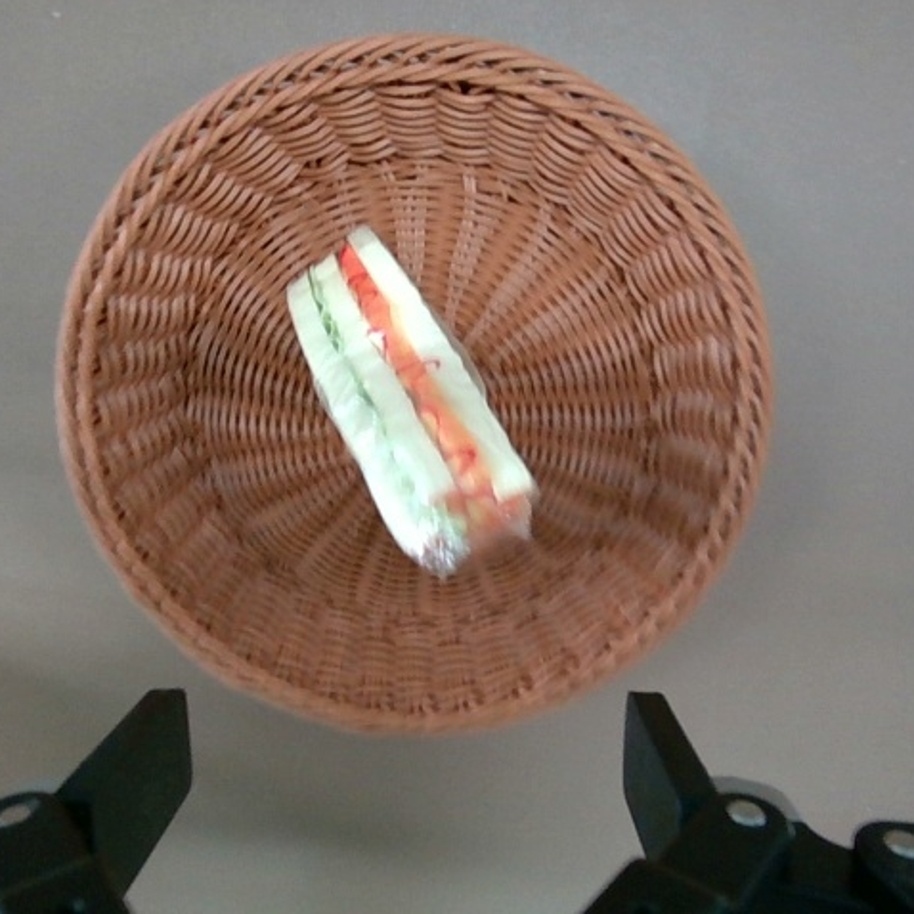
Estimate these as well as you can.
Okay, the basket versus the sandwich: which one's closer to the camera? Use a full sentence.
=> Of the basket and the sandwich, the camera is closer to the sandwich.
How wide does the basket measure in mm? A rough figure will do. Use a full sentence.
=> Width-wise, the basket comes in at 288 millimetres.
